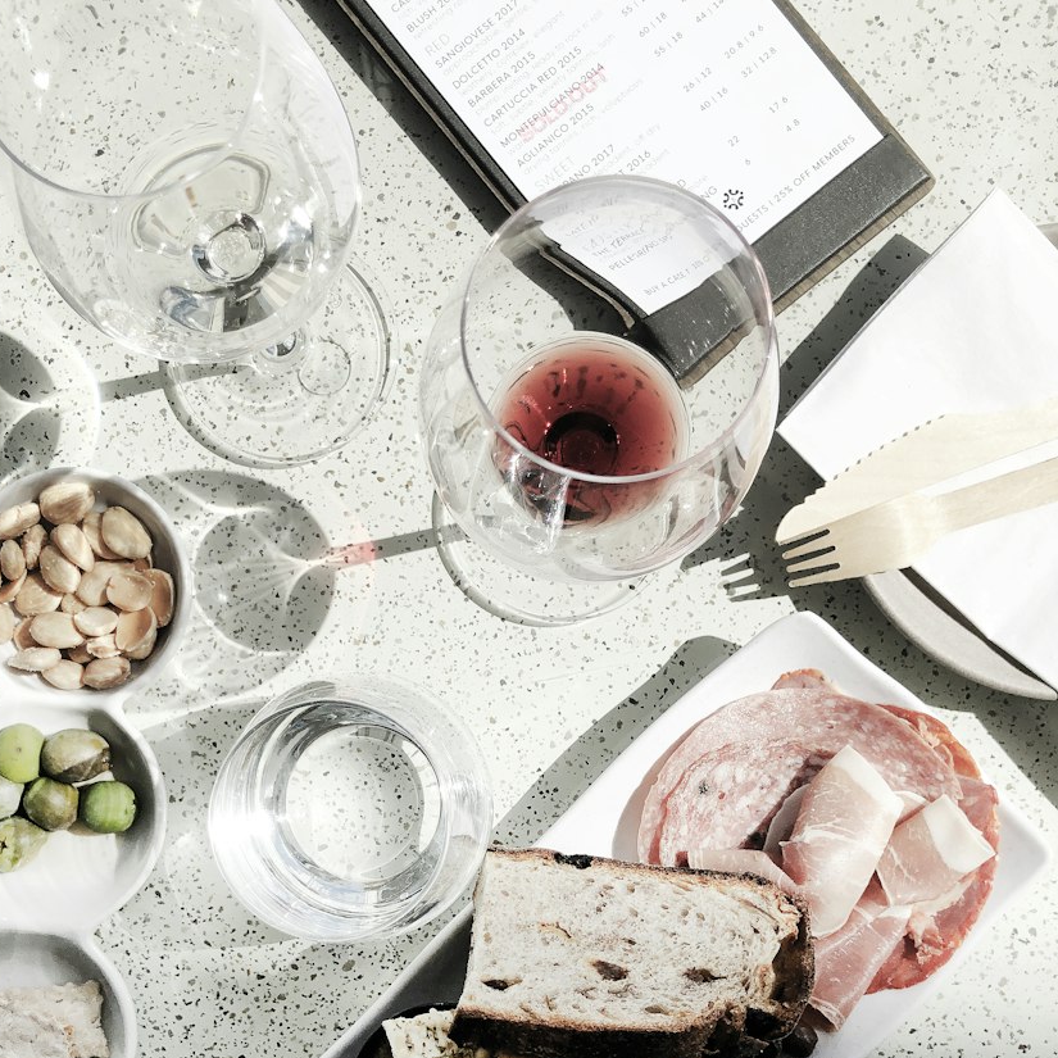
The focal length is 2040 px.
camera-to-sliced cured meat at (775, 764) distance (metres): 0.631
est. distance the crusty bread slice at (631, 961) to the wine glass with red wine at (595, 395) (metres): 0.170
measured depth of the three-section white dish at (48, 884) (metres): 0.632
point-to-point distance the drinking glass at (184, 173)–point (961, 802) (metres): 0.298
